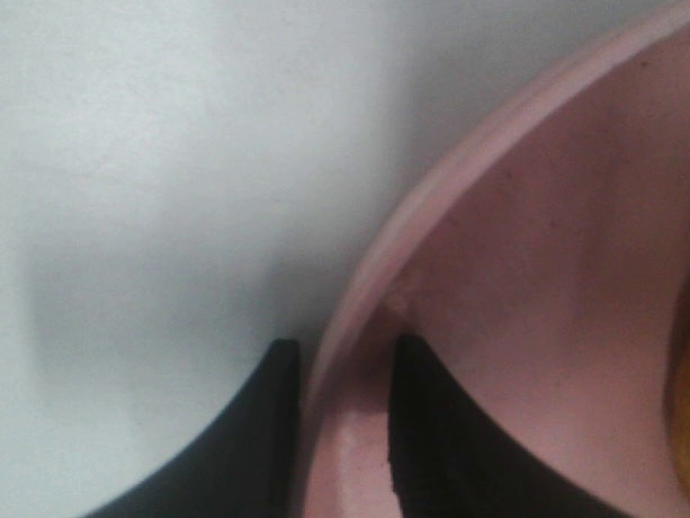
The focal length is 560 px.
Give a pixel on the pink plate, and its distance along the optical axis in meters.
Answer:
(511, 210), 0.109 meters

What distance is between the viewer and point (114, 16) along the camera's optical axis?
3.65 inches

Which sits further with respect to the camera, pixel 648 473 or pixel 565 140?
pixel 648 473

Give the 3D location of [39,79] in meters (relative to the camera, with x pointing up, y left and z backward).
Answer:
(0.030, 0.052, -0.095)

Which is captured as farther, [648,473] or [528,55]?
[648,473]

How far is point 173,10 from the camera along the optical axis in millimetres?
94

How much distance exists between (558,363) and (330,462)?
54mm

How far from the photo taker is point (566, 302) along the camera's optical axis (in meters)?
0.12

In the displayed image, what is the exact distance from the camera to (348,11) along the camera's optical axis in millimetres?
97

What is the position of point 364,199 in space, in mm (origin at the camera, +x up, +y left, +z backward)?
(12, -4, -109)

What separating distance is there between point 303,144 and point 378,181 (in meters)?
0.02

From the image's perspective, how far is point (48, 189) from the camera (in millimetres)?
101

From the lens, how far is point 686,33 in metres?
0.10

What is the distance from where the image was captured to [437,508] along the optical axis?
79 mm

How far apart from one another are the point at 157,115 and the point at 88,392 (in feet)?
0.19

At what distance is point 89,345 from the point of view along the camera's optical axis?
113 mm
